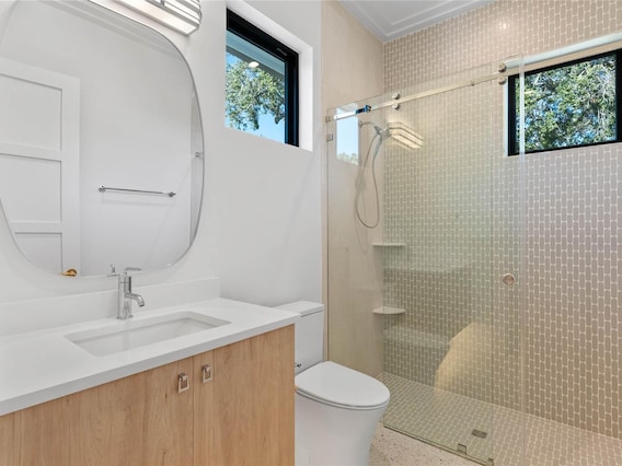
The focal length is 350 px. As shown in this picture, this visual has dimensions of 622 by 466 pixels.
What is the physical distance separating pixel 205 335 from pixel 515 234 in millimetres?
1591

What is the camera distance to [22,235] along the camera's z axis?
1.09 m

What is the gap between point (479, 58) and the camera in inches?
95.3

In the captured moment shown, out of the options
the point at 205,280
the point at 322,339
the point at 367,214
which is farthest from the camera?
the point at 367,214

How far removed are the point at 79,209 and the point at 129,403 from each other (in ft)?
2.35

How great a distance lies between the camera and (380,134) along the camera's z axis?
7.29 ft

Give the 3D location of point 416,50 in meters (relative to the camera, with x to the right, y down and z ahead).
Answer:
(0.82, -1.42, 2.69)

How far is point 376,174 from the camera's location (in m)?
2.27

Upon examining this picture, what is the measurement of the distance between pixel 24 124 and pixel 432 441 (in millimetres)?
2305

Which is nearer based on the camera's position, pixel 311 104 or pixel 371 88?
pixel 311 104

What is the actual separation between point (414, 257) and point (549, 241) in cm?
85

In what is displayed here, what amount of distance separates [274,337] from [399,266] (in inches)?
50.1

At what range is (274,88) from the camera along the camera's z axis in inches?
83.3

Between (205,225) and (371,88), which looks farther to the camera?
(371,88)

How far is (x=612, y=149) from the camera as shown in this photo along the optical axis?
6.40 ft

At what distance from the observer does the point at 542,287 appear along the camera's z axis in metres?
2.17

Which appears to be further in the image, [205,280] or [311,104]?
[311,104]

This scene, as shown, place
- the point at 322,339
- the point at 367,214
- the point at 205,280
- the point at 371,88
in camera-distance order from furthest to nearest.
the point at 371,88, the point at 367,214, the point at 322,339, the point at 205,280

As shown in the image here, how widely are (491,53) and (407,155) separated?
101 cm

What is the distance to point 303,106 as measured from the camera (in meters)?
2.19

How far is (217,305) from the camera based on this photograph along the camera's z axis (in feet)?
4.69

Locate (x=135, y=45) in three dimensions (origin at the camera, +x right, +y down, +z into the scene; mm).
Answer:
(-676, -724, 1351)

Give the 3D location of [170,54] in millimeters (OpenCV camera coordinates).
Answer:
(-579, -738, 1443)
